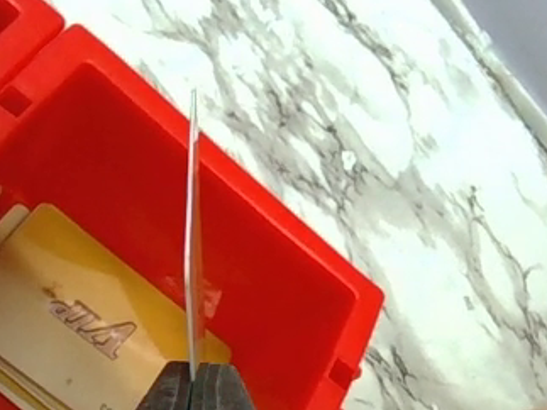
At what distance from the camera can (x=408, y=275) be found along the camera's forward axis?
346 millimetres

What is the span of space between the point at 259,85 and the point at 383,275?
10.4 cm

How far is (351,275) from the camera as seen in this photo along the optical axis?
0.22m

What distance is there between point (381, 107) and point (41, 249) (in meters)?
0.21

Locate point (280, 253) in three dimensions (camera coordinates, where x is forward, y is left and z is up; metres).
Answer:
(0.220, -0.002, -0.015)

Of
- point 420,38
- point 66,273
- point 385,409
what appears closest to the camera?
point 66,273

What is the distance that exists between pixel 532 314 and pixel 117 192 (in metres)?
0.24

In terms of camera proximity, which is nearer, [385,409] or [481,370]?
[385,409]

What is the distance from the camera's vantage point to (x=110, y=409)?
229 millimetres

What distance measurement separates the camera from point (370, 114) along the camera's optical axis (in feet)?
1.25

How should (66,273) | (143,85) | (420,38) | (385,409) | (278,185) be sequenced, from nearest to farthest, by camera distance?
1. (143,85)
2. (66,273)
3. (385,409)
4. (278,185)
5. (420,38)

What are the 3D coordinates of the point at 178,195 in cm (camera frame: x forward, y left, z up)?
(22.3, 2.9, 0.3)

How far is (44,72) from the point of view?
0.625ft

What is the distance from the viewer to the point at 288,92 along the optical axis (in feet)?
1.17

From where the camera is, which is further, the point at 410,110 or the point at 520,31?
the point at 520,31

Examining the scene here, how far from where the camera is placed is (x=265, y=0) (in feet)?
1.23

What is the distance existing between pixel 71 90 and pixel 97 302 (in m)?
0.07

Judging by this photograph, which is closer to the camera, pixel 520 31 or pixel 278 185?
pixel 278 185

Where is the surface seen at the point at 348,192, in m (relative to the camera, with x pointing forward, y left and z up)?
(0.348, -0.034, 0.005)

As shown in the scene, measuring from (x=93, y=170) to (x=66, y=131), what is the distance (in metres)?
0.01

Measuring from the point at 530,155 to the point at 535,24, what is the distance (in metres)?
0.09

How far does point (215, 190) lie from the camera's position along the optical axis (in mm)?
213

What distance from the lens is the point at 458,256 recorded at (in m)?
0.37
